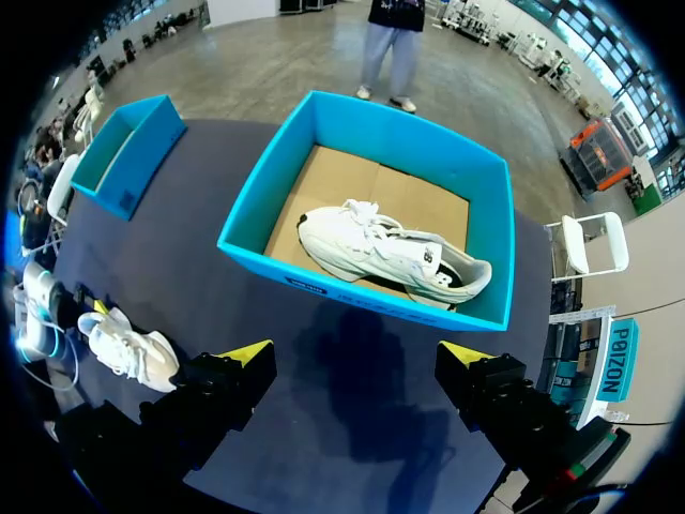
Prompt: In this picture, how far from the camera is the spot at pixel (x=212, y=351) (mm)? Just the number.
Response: 309

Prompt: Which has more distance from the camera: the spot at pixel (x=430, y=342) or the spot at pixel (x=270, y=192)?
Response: spot at pixel (x=430, y=342)

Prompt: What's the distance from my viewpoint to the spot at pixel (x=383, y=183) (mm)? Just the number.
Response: 418

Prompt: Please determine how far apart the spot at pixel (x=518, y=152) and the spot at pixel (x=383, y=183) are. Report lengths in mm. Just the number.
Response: 2301

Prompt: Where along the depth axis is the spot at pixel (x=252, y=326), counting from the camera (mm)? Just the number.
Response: 331

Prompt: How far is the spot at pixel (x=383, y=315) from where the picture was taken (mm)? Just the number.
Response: 363

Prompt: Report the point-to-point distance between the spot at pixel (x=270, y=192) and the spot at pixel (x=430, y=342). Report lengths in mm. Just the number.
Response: 358

